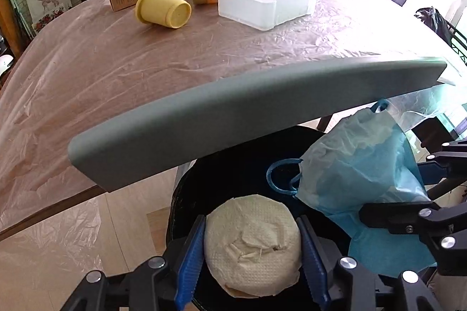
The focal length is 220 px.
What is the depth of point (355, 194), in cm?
12.3
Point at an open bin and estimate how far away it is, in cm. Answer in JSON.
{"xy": [181, 201], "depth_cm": 20.1}
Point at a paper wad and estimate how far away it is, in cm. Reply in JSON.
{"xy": [253, 247], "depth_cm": 9.2}
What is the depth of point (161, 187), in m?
0.89
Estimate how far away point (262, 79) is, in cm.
8.3
